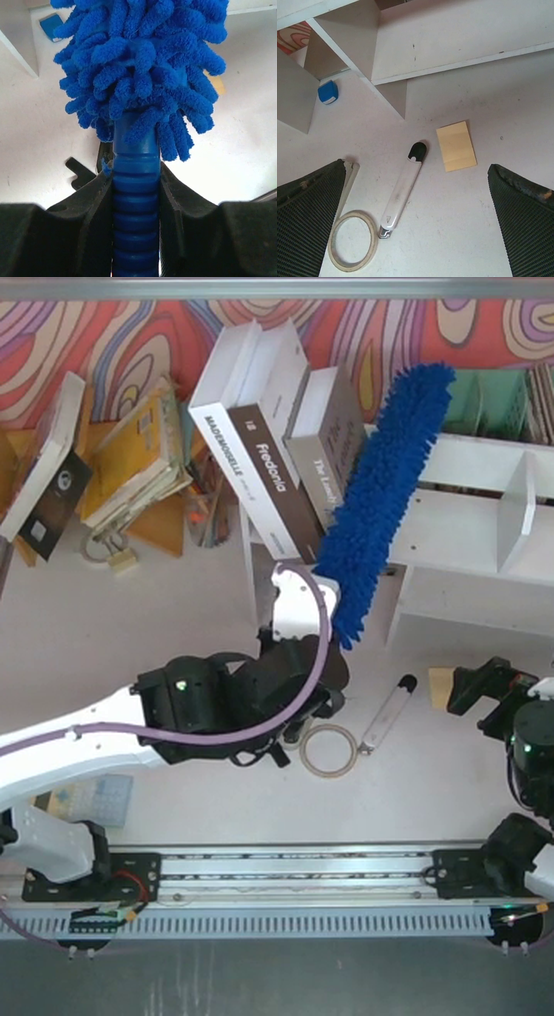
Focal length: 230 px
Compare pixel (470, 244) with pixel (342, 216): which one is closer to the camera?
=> pixel (470, 244)
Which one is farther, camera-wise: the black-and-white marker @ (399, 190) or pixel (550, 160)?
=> black-and-white marker @ (399, 190)
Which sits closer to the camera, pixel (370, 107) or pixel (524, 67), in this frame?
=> pixel (524, 67)
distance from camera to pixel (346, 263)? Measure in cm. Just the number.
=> 37.3
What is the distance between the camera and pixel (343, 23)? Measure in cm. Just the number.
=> 28.7
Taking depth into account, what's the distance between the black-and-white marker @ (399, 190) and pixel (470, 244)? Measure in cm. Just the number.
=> 13.3
